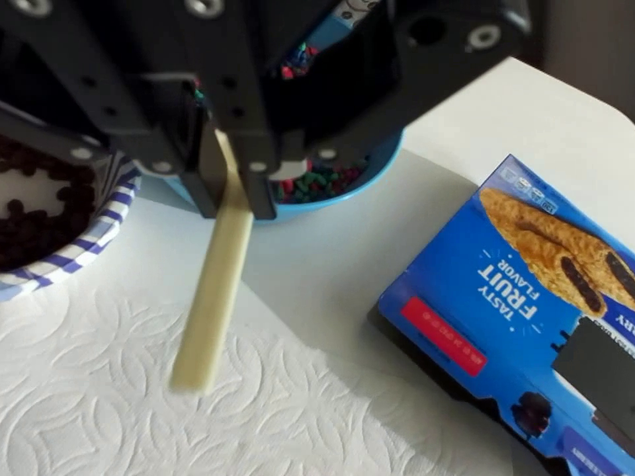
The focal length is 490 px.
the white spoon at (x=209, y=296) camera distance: 0.139 meters
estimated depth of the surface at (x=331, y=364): 0.273 meters
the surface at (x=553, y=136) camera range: 0.434 meters
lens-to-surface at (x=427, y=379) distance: 0.282 meters
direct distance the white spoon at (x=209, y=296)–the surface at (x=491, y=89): 0.392 meters
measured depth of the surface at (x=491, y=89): 0.445 meters
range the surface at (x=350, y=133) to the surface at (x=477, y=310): 0.187 meters
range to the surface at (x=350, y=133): 0.111 meters
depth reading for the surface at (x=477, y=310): 0.267 meters
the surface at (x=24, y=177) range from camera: 0.280 meters
